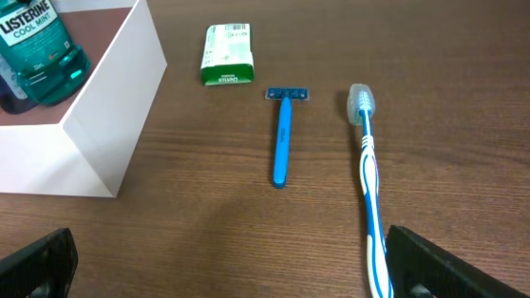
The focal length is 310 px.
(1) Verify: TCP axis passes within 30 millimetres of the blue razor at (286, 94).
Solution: No
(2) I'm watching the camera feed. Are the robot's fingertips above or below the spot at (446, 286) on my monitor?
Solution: Above
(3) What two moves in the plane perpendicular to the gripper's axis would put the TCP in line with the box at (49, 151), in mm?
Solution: 123 millimetres to the left, then 31 millimetres down
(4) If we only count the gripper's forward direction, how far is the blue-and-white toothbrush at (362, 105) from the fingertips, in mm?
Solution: 182 millimetres
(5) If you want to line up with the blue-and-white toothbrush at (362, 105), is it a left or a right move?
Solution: Right
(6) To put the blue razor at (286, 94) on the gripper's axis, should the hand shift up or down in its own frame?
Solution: Down
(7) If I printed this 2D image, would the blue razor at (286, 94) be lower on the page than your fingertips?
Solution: No
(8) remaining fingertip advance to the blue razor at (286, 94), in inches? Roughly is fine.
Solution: 9 inches
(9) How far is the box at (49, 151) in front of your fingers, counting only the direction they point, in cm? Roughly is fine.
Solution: 12 centimetres
